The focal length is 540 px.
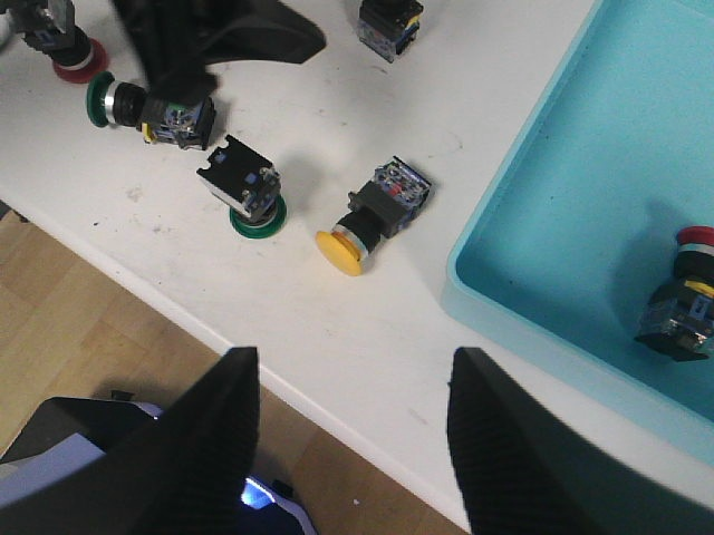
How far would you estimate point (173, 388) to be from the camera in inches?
42.96

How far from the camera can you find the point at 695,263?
0.33m

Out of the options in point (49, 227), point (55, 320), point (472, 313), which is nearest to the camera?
point (472, 313)

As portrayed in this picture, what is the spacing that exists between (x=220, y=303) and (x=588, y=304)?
24.0 cm

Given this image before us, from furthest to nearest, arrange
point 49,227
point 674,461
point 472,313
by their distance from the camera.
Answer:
point 49,227, point 674,461, point 472,313

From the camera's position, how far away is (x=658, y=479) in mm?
328

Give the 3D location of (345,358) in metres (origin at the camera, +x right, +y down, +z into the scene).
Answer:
(-0.010, 0.066, 0.351)

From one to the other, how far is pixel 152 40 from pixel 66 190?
0.21 metres

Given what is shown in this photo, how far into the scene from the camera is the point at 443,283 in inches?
14.32

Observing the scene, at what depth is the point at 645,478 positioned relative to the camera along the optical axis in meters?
0.07

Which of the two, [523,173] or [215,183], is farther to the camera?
[523,173]

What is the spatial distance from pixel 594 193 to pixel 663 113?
83 millimetres

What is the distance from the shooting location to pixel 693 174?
37.9cm

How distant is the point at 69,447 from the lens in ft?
2.70

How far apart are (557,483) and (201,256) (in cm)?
33.3

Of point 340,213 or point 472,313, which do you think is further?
point 340,213

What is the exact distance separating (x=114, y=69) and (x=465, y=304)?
318 millimetres

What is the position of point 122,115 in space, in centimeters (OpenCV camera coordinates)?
(-16.4, -9.6, 37.7)

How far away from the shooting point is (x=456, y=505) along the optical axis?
1.070 feet

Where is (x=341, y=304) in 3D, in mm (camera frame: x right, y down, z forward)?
(-13, 33, 361)

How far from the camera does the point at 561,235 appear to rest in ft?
1.20

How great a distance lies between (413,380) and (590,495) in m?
0.29

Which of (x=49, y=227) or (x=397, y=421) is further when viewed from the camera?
(x=49, y=227)
